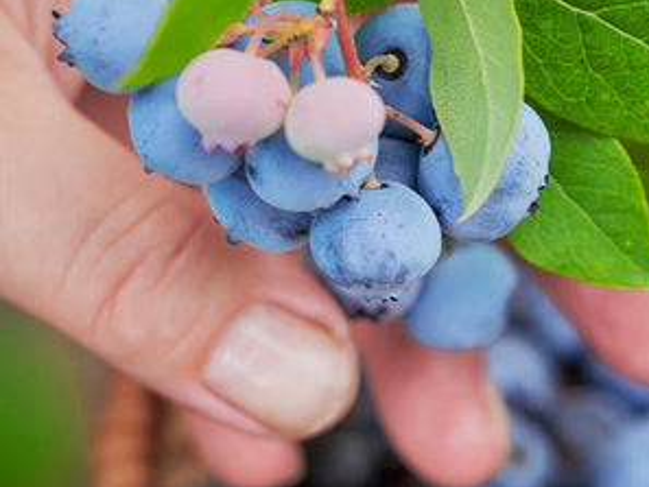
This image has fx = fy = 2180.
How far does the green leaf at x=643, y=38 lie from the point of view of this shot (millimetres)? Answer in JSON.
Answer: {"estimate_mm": 287}
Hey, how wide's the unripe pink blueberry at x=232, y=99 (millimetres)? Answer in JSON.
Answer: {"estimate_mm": 13}
